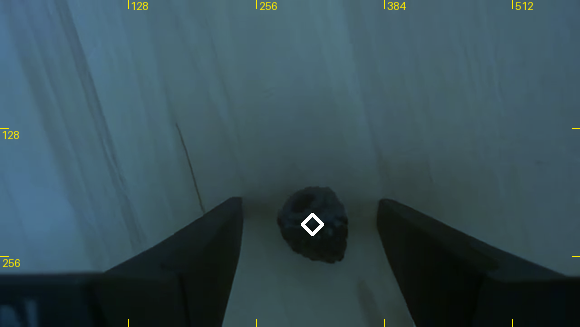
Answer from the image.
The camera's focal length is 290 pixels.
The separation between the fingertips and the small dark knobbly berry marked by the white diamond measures 2.0 cm.
